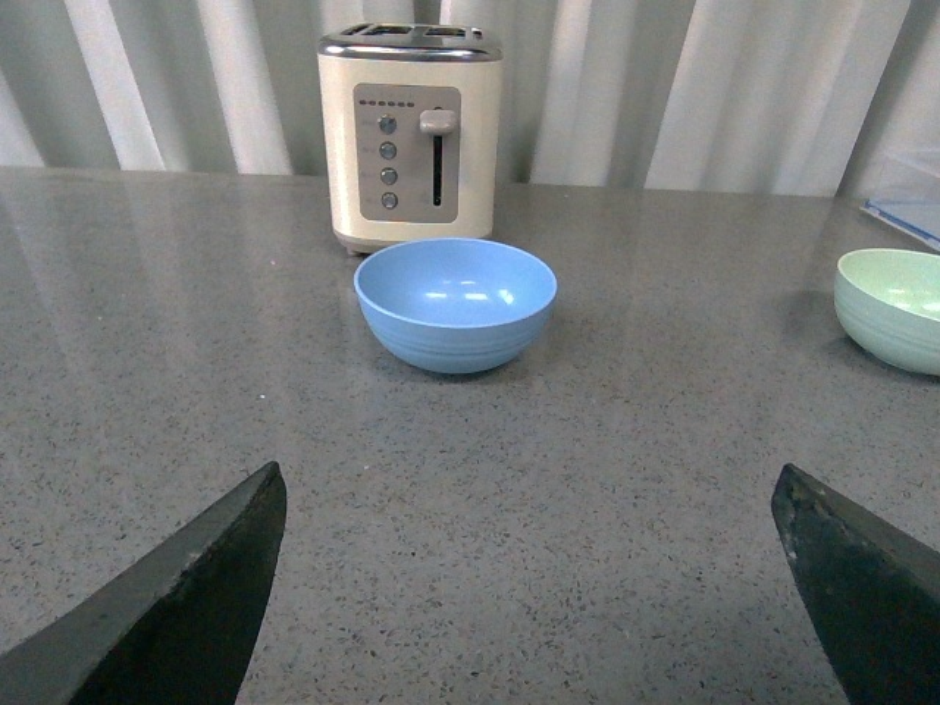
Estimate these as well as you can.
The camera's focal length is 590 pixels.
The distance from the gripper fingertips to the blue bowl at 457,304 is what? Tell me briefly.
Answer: 35.7 cm away.
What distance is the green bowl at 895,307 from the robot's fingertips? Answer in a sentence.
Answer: It measures 39.3 cm.
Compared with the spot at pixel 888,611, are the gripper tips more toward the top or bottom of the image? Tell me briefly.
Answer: The gripper tips are closer to the top edge than the spot at pixel 888,611.
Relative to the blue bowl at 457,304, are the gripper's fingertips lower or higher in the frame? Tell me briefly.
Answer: The gripper's fingertips are lower in the frame.
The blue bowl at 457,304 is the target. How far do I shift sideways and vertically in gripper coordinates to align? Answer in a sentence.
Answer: Shift 1.8 cm left and 11.9 cm down.
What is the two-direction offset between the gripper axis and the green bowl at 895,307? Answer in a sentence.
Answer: Shift 27.1 cm right and 9.1 cm down.
